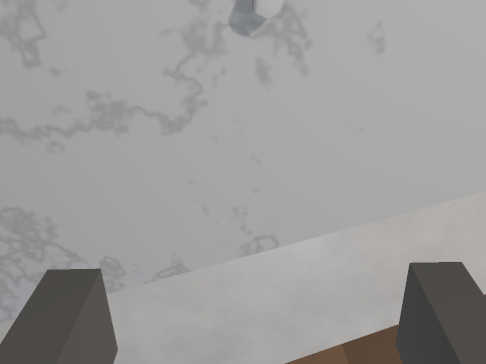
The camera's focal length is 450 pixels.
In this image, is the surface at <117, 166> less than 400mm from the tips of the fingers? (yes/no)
yes
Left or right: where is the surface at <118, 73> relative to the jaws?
left
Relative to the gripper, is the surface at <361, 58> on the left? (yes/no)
no
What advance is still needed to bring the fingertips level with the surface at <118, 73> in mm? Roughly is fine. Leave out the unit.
198
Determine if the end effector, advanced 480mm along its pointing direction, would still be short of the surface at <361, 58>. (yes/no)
no
